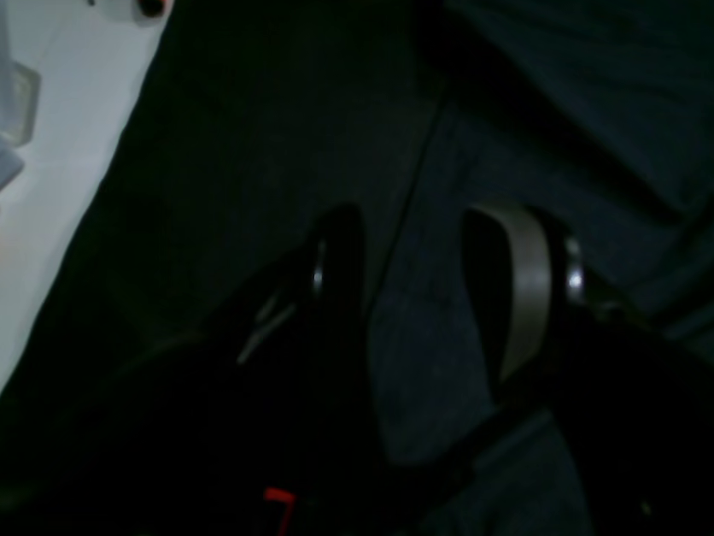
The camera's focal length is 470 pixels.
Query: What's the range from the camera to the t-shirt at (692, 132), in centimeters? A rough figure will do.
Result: roughly 31 centimeters
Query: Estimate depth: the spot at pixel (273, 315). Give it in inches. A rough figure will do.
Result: roughly 3 inches
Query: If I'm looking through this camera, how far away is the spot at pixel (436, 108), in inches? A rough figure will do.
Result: roughly 12 inches
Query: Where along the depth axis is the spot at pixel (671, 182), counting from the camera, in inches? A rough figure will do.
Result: roughly 11 inches
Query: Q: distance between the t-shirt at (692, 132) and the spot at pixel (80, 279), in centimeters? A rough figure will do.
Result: roughly 41 centimeters
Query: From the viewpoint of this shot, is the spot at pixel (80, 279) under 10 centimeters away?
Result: nope
